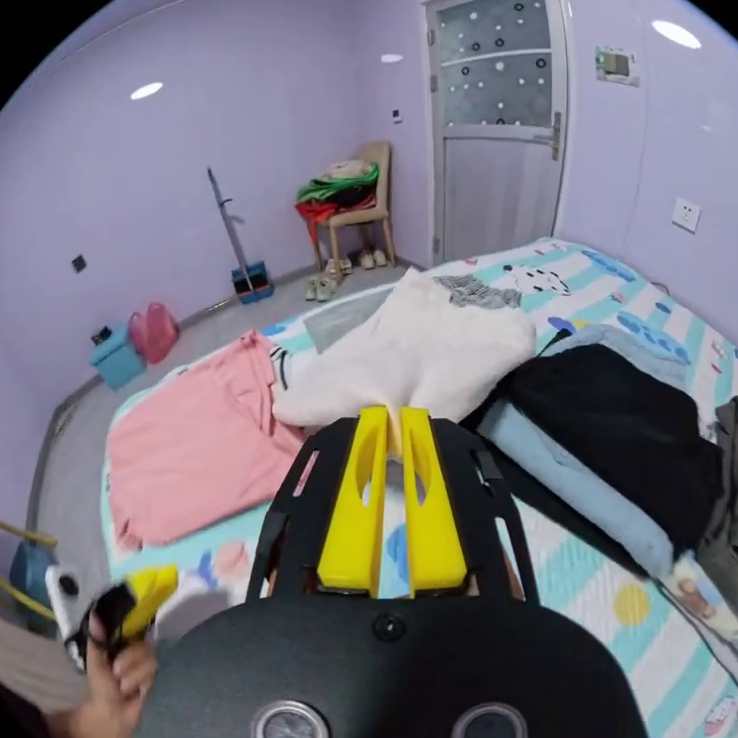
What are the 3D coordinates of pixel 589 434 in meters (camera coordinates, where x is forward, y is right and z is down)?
(0.219, 0.221, 0.059)

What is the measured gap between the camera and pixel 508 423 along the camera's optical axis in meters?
0.278

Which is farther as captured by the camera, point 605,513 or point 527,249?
point 527,249

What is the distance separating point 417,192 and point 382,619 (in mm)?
1742

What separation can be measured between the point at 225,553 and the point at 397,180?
1851 millimetres

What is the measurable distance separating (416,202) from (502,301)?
4.319ft

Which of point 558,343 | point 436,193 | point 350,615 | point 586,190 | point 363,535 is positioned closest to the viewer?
point 350,615

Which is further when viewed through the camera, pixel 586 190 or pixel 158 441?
pixel 586 190

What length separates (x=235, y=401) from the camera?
0.380 meters

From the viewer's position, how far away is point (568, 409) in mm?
241

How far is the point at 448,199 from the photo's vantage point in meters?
1.299

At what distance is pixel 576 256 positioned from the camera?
721mm

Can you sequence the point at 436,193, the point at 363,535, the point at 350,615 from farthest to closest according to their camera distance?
the point at 436,193 → the point at 363,535 → the point at 350,615

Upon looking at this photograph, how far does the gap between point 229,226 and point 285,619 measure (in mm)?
2001

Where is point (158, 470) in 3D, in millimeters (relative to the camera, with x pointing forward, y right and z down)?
(306, -293, 125)

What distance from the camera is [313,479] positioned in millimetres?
80

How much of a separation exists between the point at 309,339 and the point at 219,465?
0.252m

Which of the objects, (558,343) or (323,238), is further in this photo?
(323,238)

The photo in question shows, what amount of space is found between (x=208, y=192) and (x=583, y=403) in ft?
6.615

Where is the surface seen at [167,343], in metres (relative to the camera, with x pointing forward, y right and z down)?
(1.600, -1.332, -0.211)

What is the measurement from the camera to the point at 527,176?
875 mm

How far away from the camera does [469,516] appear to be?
0.065 m

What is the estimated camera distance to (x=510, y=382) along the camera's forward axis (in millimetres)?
287
